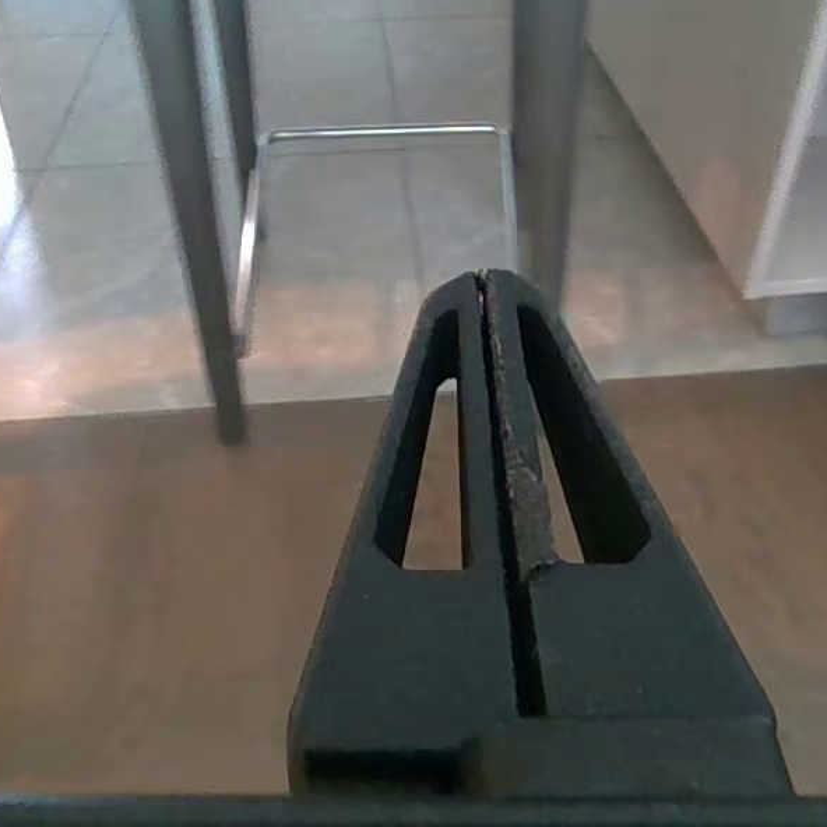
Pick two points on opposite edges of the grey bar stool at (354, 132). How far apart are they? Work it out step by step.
Real size ≈ 36.1 cm
Edge pixels: (157, 132), (576, 132)
Size in pixels = 576 - 157 = 419 px
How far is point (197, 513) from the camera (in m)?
0.928
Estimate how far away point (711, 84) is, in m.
1.073
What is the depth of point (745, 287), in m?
1.008
